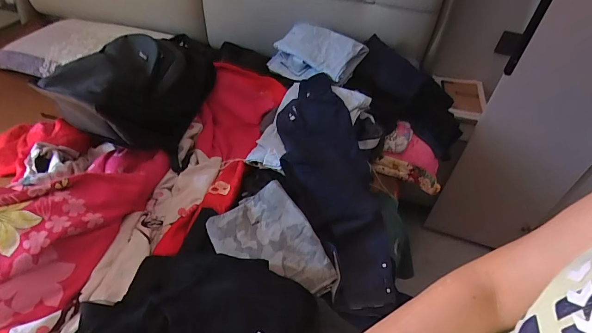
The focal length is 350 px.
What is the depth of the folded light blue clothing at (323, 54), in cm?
116.4
